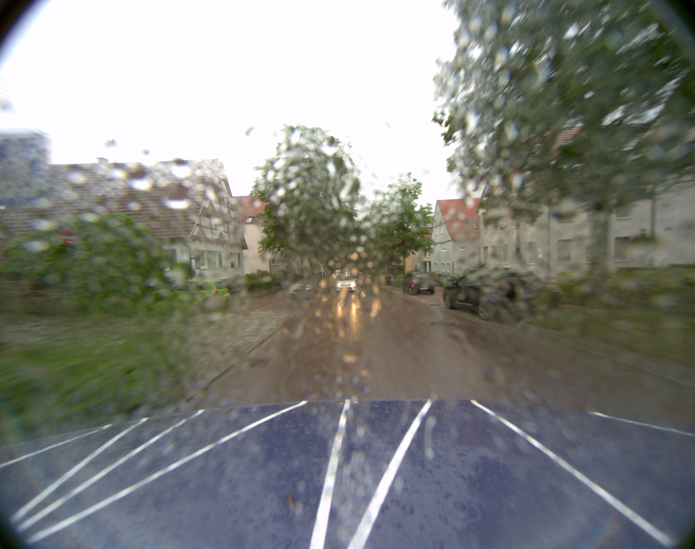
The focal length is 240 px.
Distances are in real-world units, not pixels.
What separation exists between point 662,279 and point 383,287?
66.3ft

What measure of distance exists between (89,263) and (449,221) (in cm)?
3175

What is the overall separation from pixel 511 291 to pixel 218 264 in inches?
757

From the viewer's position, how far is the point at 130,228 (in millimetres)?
9761

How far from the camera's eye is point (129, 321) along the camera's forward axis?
9.25 metres

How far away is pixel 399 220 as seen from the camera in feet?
67.3

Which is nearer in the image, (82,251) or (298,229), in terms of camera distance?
(82,251)

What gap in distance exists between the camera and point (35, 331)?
730 cm

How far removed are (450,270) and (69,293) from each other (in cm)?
3205

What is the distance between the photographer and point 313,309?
39.9 feet

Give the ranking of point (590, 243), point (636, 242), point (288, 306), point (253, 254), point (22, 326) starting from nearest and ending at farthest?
1. point (590, 243)
2. point (22, 326)
3. point (288, 306)
4. point (636, 242)
5. point (253, 254)

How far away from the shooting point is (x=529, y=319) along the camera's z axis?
7.75 m

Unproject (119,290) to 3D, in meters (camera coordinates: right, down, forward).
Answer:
(-8.61, 0.51, 9.18)

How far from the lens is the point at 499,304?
22.3ft

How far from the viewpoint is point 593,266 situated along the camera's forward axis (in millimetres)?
5506

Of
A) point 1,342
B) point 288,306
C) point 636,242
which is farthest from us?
point 636,242

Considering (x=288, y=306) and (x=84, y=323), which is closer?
(x=84, y=323)

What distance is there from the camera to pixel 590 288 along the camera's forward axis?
560 centimetres

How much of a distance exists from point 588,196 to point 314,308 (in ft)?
33.8

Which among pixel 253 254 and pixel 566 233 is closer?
pixel 566 233

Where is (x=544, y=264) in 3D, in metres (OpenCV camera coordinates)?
(12.83, -0.83, 16.05)

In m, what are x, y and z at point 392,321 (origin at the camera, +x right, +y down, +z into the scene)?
(1.51, 1.51, 8.46)

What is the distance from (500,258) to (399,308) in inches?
570
